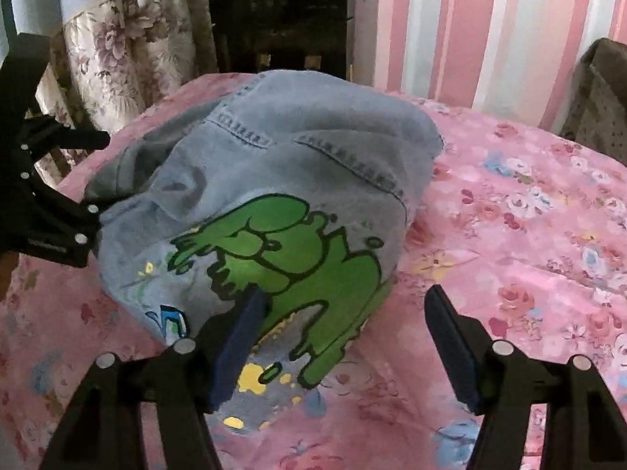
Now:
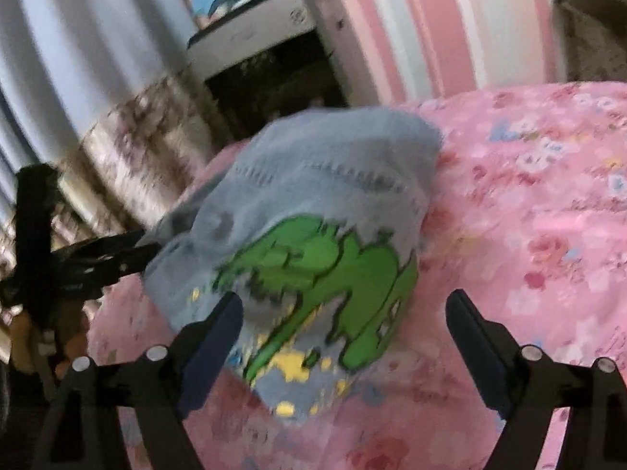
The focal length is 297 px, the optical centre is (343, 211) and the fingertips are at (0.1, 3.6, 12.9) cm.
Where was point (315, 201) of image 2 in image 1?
[304, 183]
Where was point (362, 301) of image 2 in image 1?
[336, 316]
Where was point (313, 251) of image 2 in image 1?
[292, 246]
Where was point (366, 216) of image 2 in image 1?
[358, 217]
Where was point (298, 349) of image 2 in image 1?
[258, 360]
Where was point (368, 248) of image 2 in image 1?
[354, 257]
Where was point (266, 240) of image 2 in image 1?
[239, 216]
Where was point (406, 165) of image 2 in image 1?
[408, 169]
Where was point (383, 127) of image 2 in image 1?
[394, 119]
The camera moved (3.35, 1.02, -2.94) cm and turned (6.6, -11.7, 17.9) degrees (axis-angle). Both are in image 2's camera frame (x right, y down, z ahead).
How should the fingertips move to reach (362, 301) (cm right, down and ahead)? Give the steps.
In image 1: (336, 316)
Lens distortion: small
Corrected for the turn = (336, 316) rotated by (-6.6, 11.7, -17.9) degrees = (439, 346)
Disparity in x = 439 - 362 = 77 px
Pixels from centre = 439 - 343 = 96 px
Depth = (focal length · move right - pixels from centre · move ahead) / disparity = (297 · 3.35 - 96 · (-2.94)) / 77 = (994.95 - (-282.24)) / 77 = 1277.19 / 77 = 16.6 cm
Right of the camera ≈ 1.2 cm
Down from the camera ≈ 5.2 cm
From the fingertips = (right, down, depth) - fingertips = (1.2, 5.2, 16.6) - (0.1, 3.6, 12.9) = (1.1, 1.6, 3.7) cm
If I closed now, would that point be between the fingertips? no
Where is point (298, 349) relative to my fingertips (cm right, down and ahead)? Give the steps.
In image 1: (258, 360)
Lens distortion: large, but it has little effect on this depth
Corrected for the turn = (258, 360) rotated by (-6.6, 11.7, -17.9) degrees = (373, 412)
Disparity in x = 373 - 298 = 75 px
Pixels from centre = 373 - 343 = 30 px
Depth = (focal length · move right - pixels from centre · move ahead) / disparity = (297 · 3.35 - 30 · (-2.94)) / 75 = (994.95 - (-88.2)) / 75 = 1083.15 / 75 = 14.4 cm
Right of the camera ≈ -2.4 cm
Down from the camera ≈ 7.3 cm
From the fingertips = (right, down, depth) - fingertips = (-2.4, 7.3, 14.4) - (0.1, 3.6, 12.9) = (-2.5, 3.7, 1.5) cm
If I closed now, would that point be between the fingertips? no
